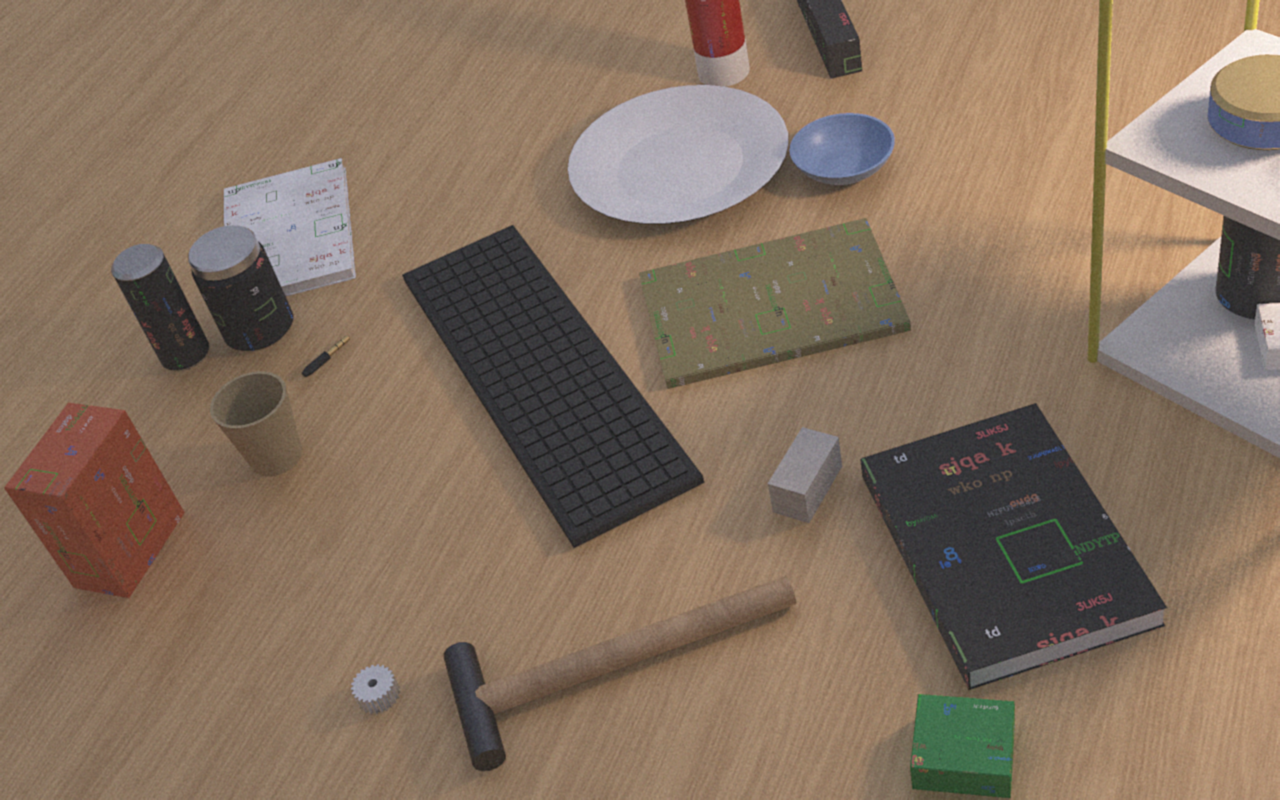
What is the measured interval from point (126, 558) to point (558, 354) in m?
0.437

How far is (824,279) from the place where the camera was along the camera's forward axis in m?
1.549

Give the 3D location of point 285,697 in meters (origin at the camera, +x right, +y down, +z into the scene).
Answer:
(-0.295, 0.247, 1.324)

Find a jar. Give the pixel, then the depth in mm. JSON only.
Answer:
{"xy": [240, 288], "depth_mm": 1580}

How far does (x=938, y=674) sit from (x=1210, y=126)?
48.2 centimetres

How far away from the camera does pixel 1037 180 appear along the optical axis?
161.4 cm

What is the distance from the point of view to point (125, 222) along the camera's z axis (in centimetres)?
184.5

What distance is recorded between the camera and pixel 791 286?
1.550m

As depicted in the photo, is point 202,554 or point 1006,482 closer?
point 1006,482

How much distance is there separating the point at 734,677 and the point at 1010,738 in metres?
0.225

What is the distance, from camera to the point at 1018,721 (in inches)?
46.77

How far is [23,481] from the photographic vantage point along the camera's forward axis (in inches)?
53.32

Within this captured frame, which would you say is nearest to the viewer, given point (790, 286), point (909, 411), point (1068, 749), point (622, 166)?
point (1068, 749)

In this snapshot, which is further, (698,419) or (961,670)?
(698,419)

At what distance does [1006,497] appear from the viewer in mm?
1306

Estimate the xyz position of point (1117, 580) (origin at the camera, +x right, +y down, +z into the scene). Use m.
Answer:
(0.369, 0.140, 1.231)

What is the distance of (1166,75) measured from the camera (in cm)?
169.6

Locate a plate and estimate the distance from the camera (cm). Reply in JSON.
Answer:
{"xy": [678, 154], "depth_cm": 174.3}

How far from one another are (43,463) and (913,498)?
2.431 ft
